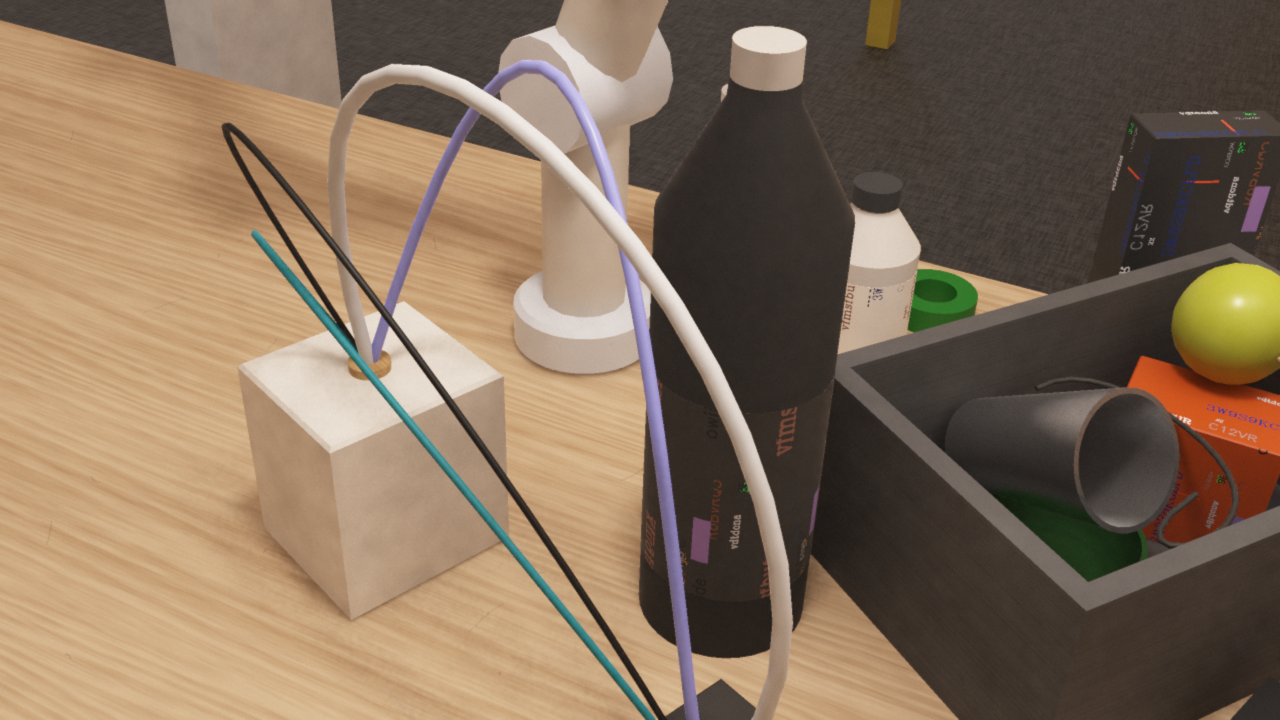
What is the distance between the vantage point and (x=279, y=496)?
0.711m

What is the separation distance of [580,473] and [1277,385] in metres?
0.415

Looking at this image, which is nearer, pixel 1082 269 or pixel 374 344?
pixel 374 344

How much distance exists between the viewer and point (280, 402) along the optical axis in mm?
662

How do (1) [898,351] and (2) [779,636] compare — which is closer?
(2) [779,636]

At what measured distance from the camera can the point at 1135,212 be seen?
0.832m

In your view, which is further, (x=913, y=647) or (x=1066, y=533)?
(x=1066, y=533)

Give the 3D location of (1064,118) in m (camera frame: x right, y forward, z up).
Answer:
(0.947, 2.994, 0.539)

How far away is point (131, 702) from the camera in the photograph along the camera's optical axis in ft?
2.125

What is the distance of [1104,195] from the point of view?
268.7cm

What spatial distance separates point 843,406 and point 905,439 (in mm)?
48

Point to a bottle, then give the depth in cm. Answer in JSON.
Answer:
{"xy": [768, 336], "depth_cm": 57.3}

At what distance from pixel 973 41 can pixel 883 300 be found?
2.734 meters

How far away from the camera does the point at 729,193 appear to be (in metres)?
0.551

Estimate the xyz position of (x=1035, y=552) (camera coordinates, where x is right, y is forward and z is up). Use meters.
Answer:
(0.170, 0.577, -0.083)

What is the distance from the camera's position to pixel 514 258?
39.74 inches

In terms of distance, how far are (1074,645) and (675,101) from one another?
8.357ft

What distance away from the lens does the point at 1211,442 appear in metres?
0.714
